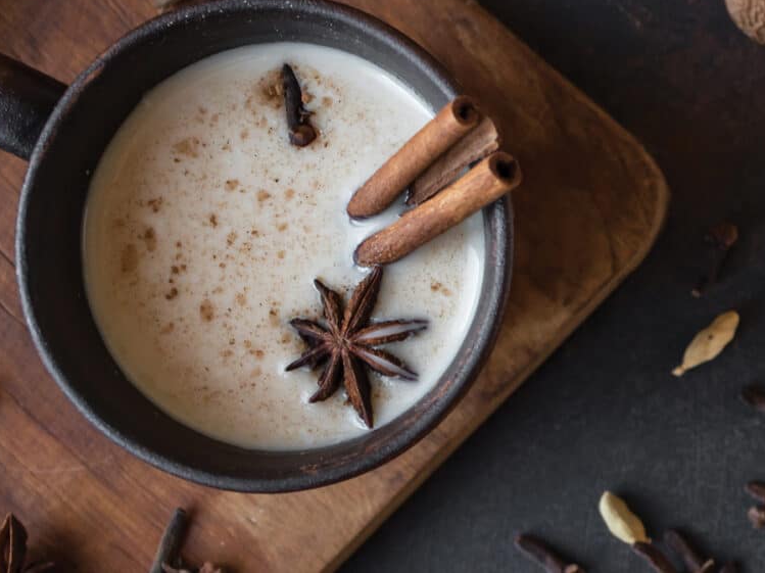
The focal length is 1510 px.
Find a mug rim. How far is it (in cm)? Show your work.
Pixel: (445, 383)
Edges: (165, 13), (370, 469)
Span in pixels = sqrt((370 - 165)^2 + (469 - 13)^2) = 500 px
Actual span: about 9.2 cm
Distance = focal length * actual span / span in pixels = 1510 * 9.2 / 500 = 27.8 cm
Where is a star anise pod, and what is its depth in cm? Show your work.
Pixel: (352, 343)
Edges: (361, 420), (375, 266)
Span in pixels = sqrt((375 - 361)^2 + (420 - 266)^2) = 155 px
Actual span: about 3.0 cm
Distance = focal length * actual span / span in pixels = 1510 * 3.0 / 155 = 29.2 cm
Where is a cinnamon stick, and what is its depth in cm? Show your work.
Pixel: (442, 209)
Edges: (357, 264), (517, 163)
Span in pixels = sqrt((517 - 357)^2 + (264 - 163)^2) = 189 px
Actual span: about 3.4 cm
Distance = focal length * actual span / span in pixels = 1510 * 3.4 / 189 = 27.2 cm
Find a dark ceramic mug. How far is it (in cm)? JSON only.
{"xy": [60, 213], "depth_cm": 28.9}
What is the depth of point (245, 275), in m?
0.294
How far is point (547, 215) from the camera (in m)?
0.318
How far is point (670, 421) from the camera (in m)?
0.349
